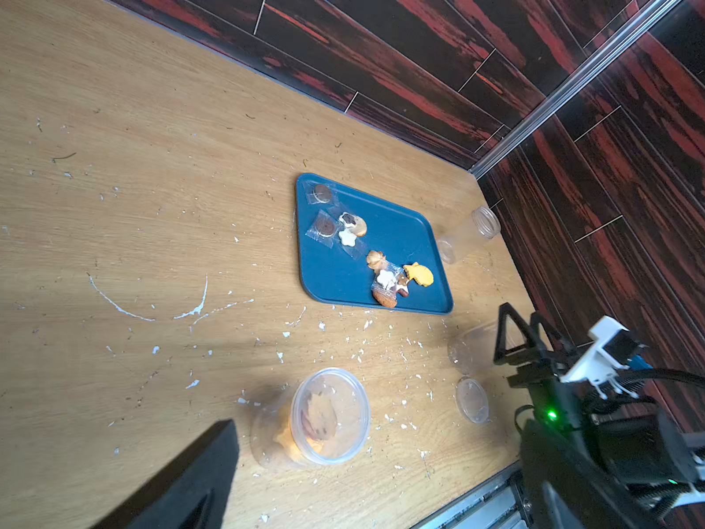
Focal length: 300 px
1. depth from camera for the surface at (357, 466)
Roughly 33.9 cm
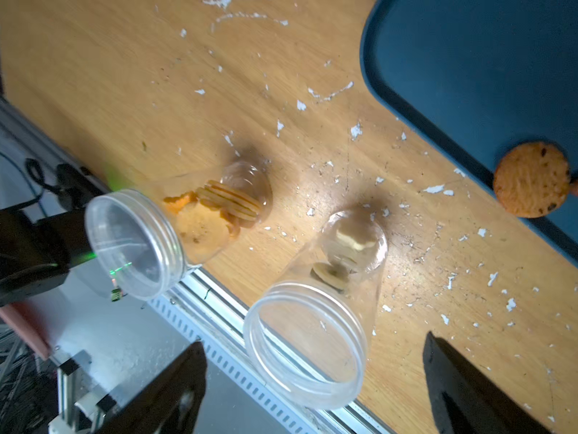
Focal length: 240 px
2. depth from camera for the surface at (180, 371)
Roughly 8.5 cm
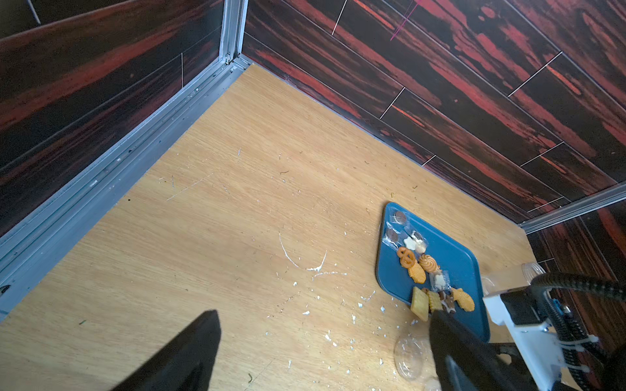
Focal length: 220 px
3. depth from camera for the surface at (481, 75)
Roughly 52.0 cm
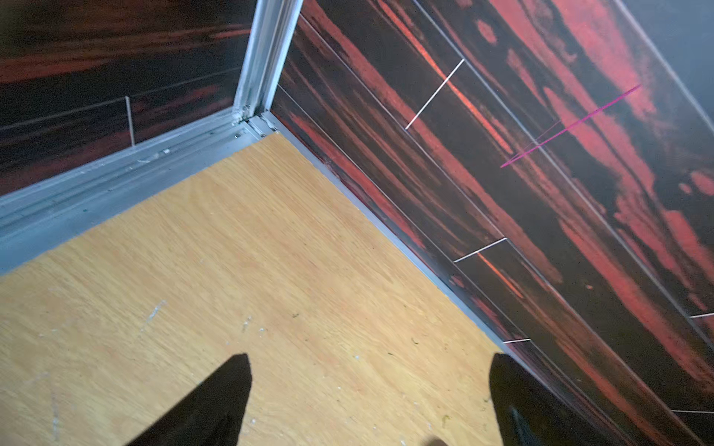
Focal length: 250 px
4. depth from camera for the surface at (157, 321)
Roughly 24.4 cm
